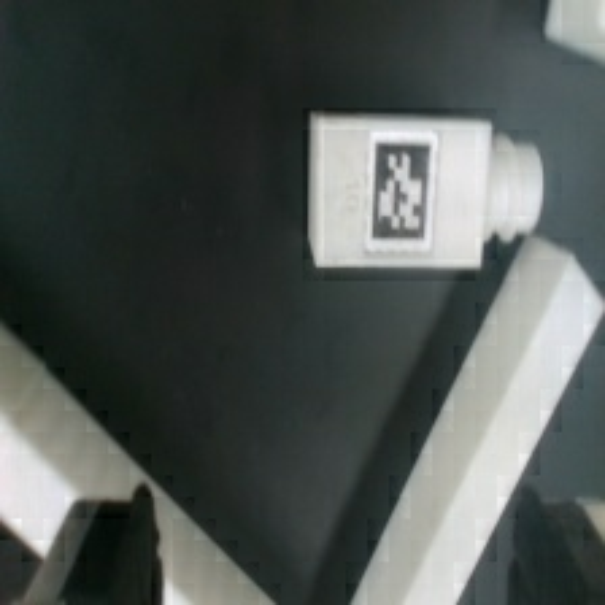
Question: Not the pixel distance, the real one: how far is pixel x=222, y=395 from pixel x=55, y=190 (metres)? Digits only.
Answer: 0.082

Question: Tell me how far into the scene pixel x=579, y=28 sits, measured from the camera. Use metres. Digits only.
Answer: 0.172

Question: Where along the depth axis is pixel x=222, y=395, counting from the camera (metres)? Digits only.
Answer: 0.191

